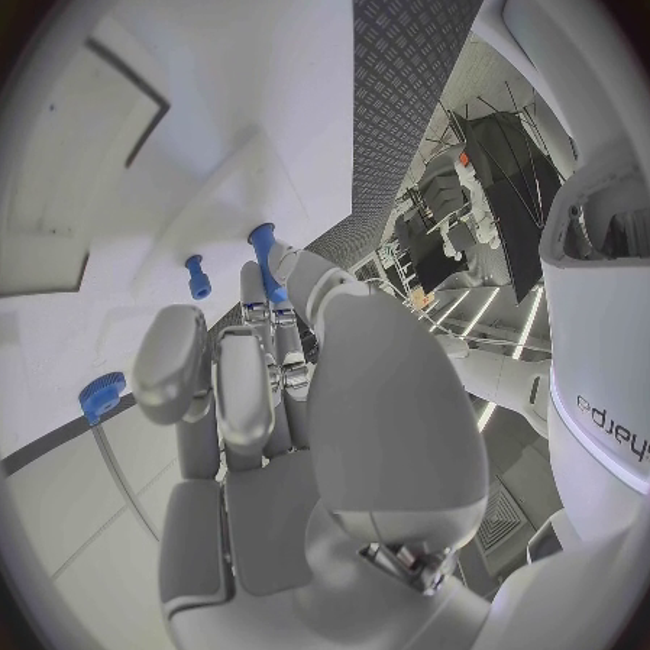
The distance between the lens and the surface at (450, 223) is 1.989 meters.
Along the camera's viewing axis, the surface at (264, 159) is 0.084 meters out.
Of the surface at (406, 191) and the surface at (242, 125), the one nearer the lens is the surface at (242, 125).
